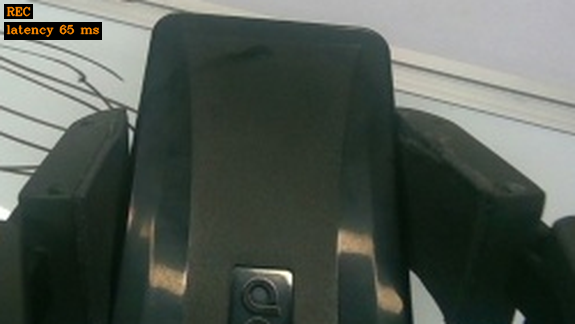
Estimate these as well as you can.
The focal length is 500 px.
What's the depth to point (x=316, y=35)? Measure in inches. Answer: About 4.0 inches
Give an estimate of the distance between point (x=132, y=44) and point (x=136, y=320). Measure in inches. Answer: About 4.7 inches
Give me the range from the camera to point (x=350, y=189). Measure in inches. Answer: About 3.4 inches
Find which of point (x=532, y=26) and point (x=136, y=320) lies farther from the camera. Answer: Point (x=532, y=26)
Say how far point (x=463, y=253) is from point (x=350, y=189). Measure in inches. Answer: About 0.8 inches
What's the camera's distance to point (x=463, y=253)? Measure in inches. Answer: About 3.1 inches
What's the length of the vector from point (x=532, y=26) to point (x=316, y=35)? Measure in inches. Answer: About 5.5 inches
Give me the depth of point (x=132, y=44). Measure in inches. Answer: About 6.6 inches
